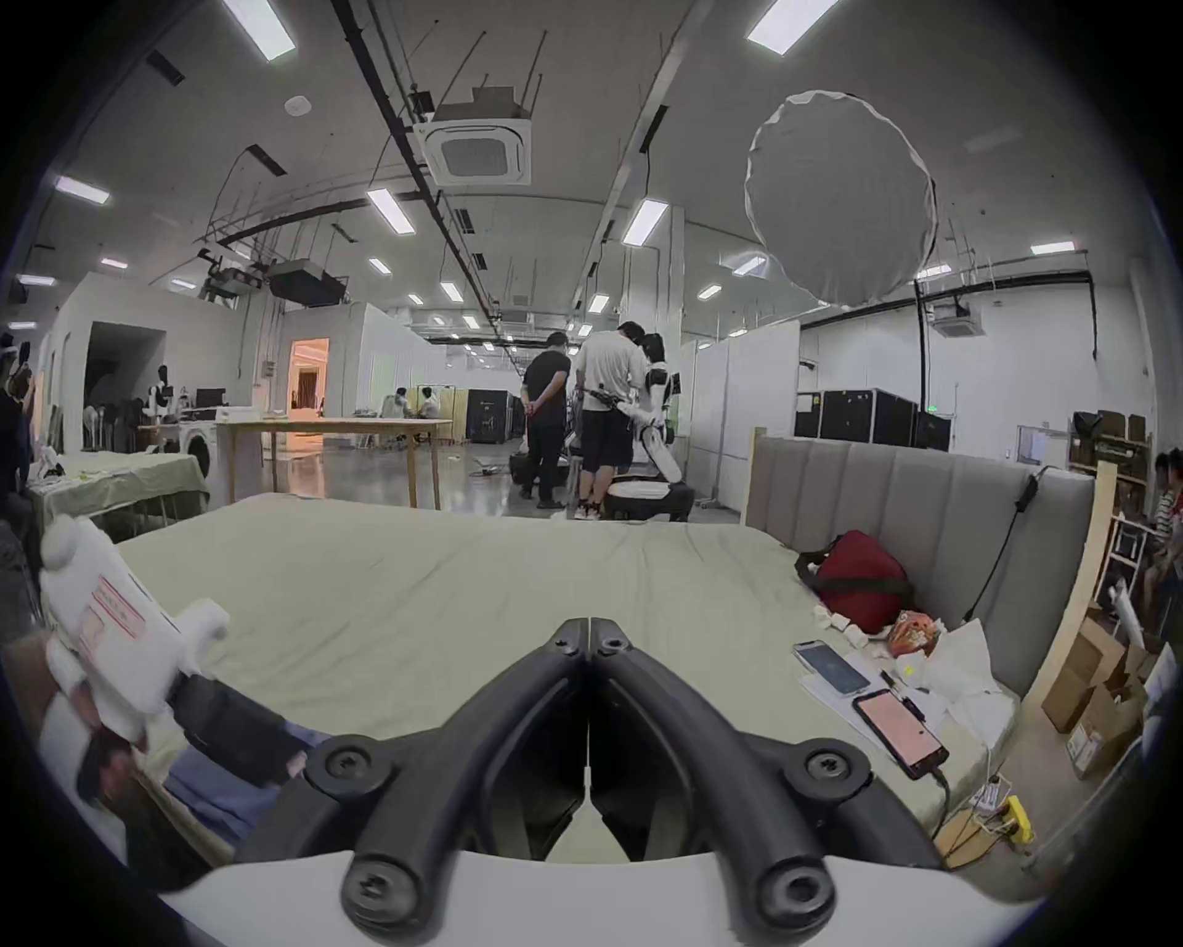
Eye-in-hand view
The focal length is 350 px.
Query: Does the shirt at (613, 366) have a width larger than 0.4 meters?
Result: yes
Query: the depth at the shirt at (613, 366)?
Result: 2.58 meters
